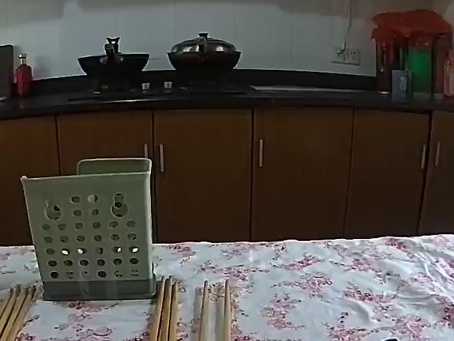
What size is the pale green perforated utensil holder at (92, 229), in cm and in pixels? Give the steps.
True size ≈ 15.2 cm
Edges: (86, 160), (92, 300)
Size in pixels = √((92 − 86)² + (300 − 160)²) = 140 px
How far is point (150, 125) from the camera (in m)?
1.477
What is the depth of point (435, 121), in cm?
150.1
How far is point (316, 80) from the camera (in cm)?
195.1
